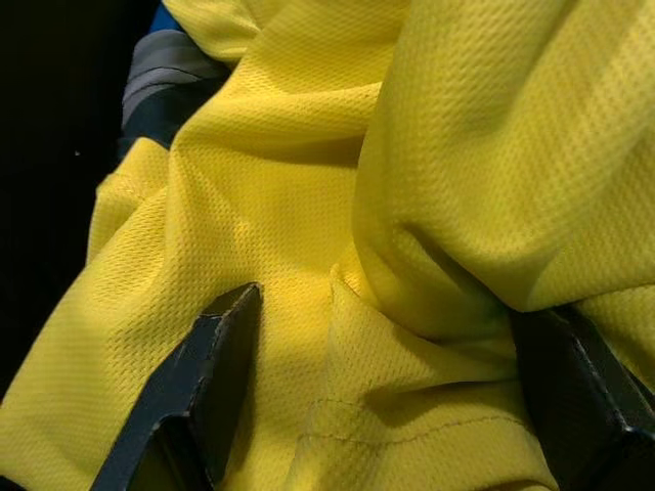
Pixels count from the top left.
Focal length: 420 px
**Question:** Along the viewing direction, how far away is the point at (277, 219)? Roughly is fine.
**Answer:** 4 in.

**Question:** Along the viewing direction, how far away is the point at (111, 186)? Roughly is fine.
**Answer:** 4 in.

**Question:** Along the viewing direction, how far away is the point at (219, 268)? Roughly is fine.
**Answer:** 4 in.

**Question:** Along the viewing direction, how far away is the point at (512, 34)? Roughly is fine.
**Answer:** 2 in.

